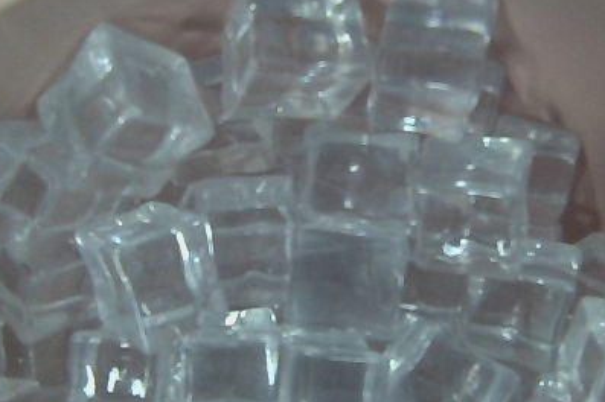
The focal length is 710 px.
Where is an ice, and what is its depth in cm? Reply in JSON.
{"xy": [296, 44], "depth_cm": 13.5}
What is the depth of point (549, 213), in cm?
16.1
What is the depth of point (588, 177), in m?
0.17
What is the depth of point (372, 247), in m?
0.15
